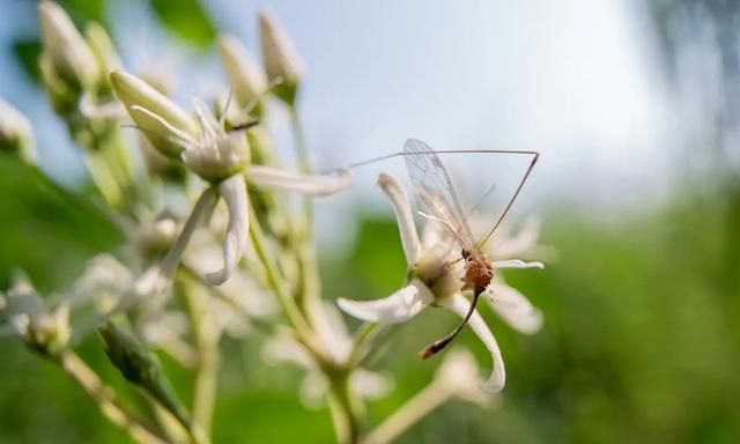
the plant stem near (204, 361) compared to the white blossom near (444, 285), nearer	The white blossom.
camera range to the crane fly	15cm.
